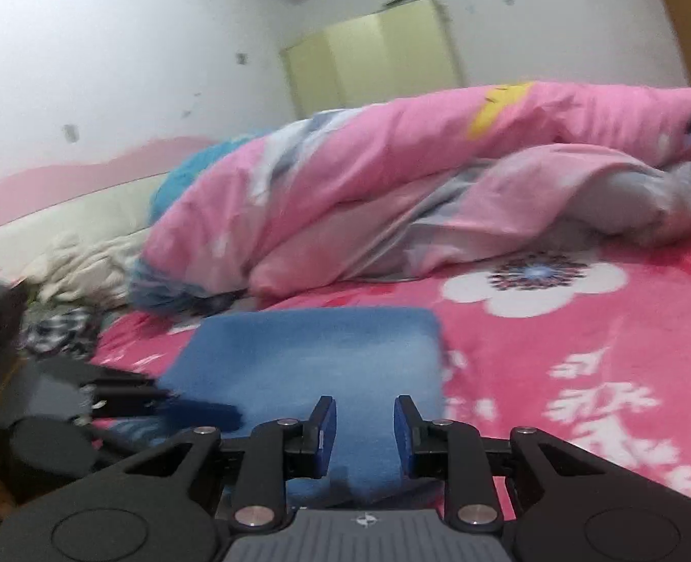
Now determine: the headboard seen at (63,204) or pixel (473,51), which is farther from the camera? Looks like pixel (473,51).
How far away does the blue garment seen at (318,353) sit from the point where this was shot? A rough figure will do. Roughly 30 centimeters from the viewpoint.
What's the depth of pixel (462,372) in this frame? A rough figure will do. Approximately 28 centimeters.
100 centimeters: is pixel (141,111) farther than that from the camera? (yes/no) yes
Seen from the camera, which is farther off, pixel (331,80) or pixel (107,207)? Pixel (331,80) is deeper.
